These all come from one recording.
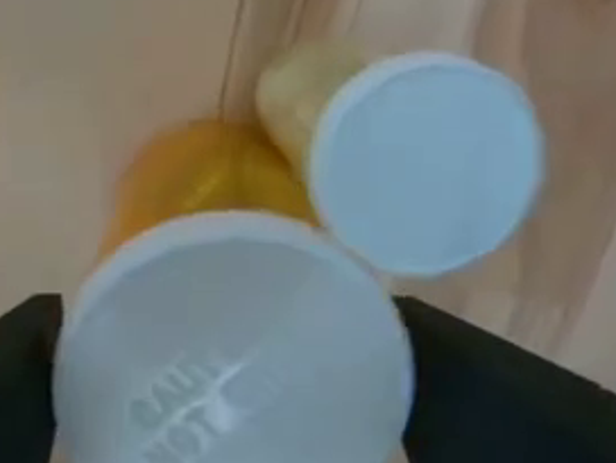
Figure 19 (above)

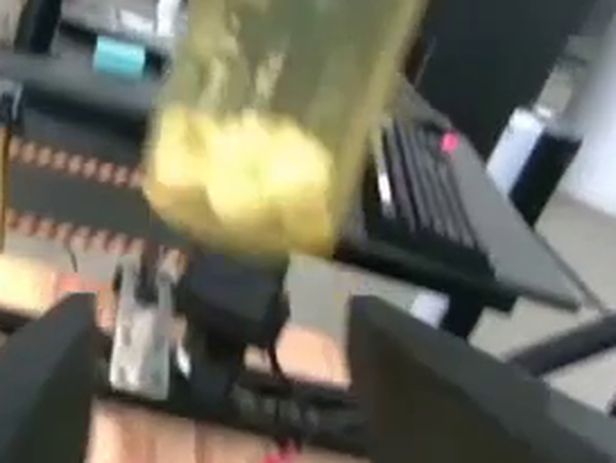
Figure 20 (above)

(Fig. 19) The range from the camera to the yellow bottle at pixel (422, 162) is 9 cm.
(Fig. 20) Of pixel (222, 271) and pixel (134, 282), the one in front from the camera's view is pixel (222, 271).
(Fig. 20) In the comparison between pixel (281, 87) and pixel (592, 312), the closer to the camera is pixel (281, 87).
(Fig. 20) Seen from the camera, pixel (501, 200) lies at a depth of 115 cm.
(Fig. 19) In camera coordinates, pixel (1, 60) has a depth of 13 cm.
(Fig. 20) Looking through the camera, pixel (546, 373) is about 65 cm away.
